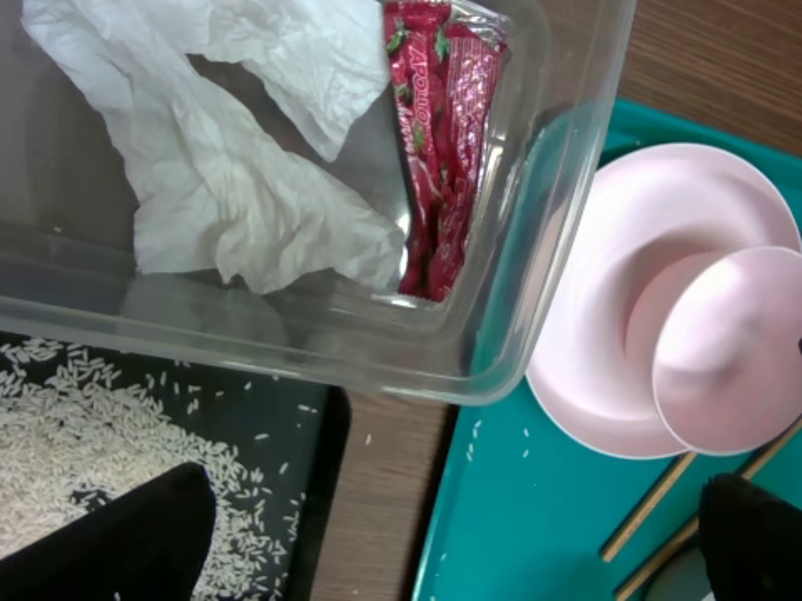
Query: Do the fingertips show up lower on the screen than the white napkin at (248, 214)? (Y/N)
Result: Y.
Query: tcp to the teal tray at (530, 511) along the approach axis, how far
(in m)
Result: 0.18 m.
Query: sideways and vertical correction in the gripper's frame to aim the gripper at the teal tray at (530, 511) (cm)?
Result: Right by 5 cm / down by 20 cm.
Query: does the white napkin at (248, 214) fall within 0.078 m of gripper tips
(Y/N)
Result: N.
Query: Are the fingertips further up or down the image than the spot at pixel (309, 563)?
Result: Up.
